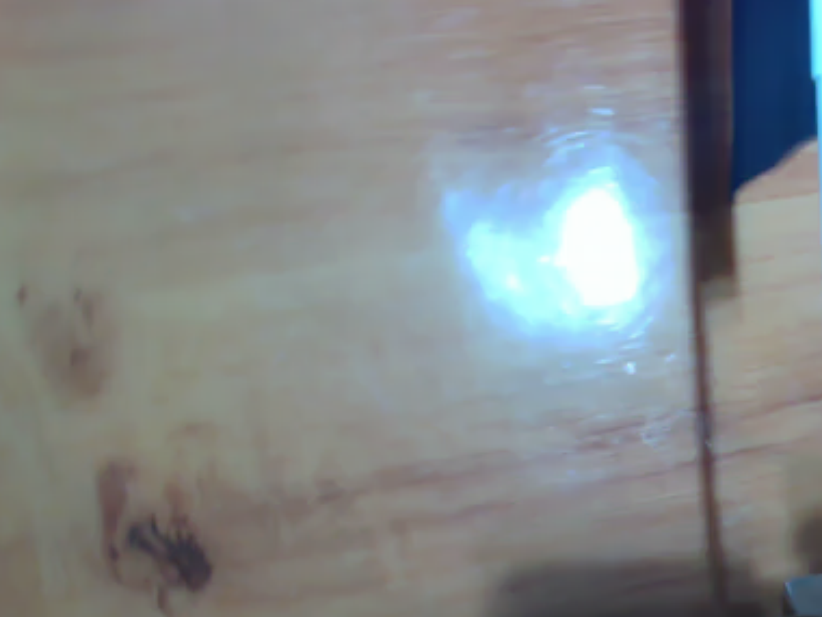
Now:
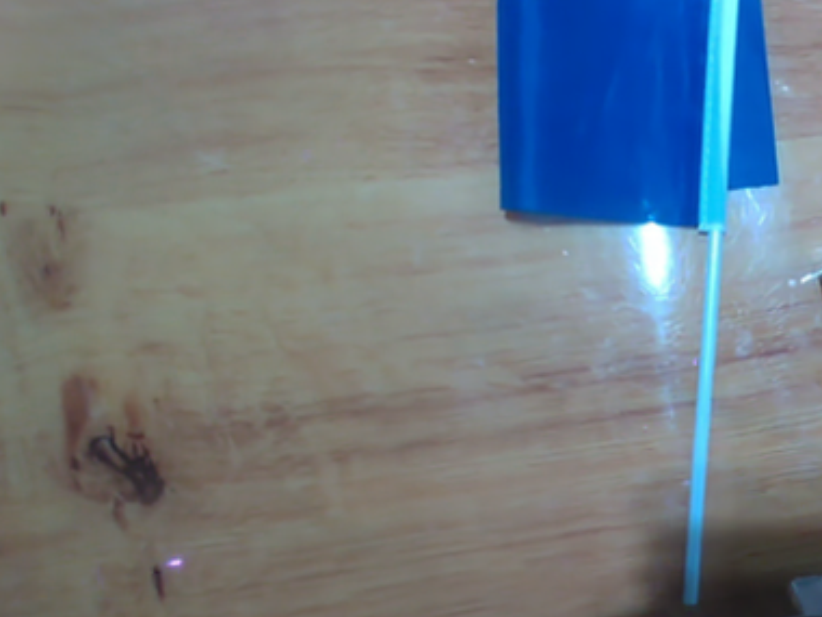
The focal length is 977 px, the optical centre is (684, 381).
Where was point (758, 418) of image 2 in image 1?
[816, 454]
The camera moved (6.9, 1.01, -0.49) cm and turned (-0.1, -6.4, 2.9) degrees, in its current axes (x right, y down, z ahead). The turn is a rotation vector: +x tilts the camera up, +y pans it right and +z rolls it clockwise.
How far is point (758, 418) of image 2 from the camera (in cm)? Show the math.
Match in image 1: (816, 454)
Lens distortion: small
With the camera's turn undone = (816, 454) rotated by (0.1, 6.4, -2.9) degrees = (933, 444)
Shift in x = 933 - 758 = 175 px
Pixels from centre = 933 - 684 = 249 px
Depth = (focal length * move right - pixels from centre * move ahead) / shift = (977 * 6.9 - 249 * (-0.49)) / 175 = (6741.3 - (-122.01)) / 175 = 6863.31 / 175 = 39.2 cm
